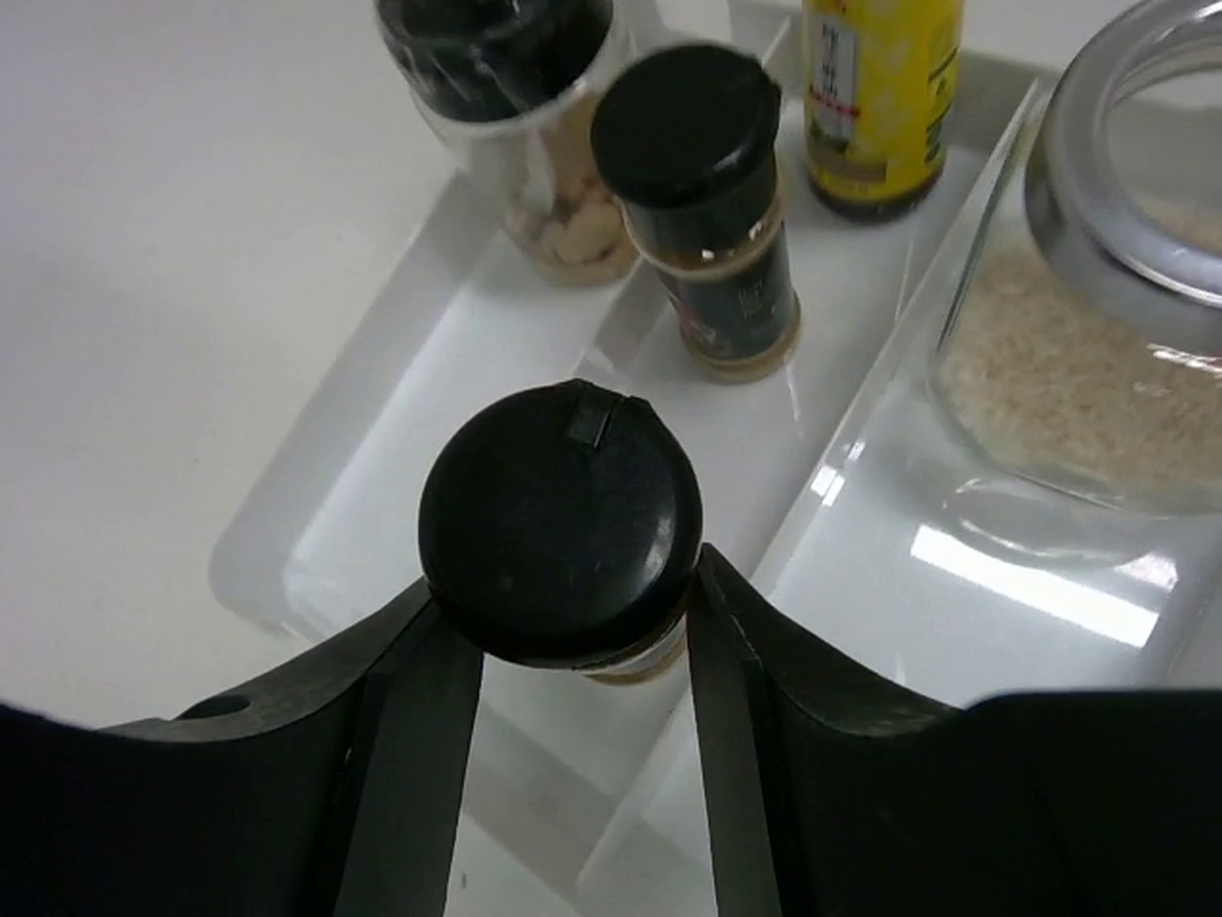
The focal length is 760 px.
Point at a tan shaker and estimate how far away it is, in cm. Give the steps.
Pixel: (564, 524)
Edge pixels: (531, 665), (589, 383)
Span in the image = √((589 − 531)² + (665 − 383)²) = 288 px
Physical span ≈ 4.1 cm
Depth = focal length × physical span ÷ span in the image = 760 × 4.1 ÷ 288 = 10.8 cm
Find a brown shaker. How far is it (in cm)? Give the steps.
Pixel: (707, 230)
Edge pixels: (623, 215), (777, 201)
Span in the image = √((777 − 623)² + (215 − 201)²) = 155 px
Physical span ≈ 3.6 cm
Depth = focal length × physical span ÷ span in the image = 760 × 3.6 ÷ 155 = 17.7 cm
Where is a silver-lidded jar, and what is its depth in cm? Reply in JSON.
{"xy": [1087, 344], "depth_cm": 17.7}
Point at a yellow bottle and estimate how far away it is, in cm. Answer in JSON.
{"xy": [879, 106], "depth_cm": 20.0}
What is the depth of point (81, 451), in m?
0.329
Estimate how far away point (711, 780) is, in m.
0.116
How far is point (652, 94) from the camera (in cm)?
16.1
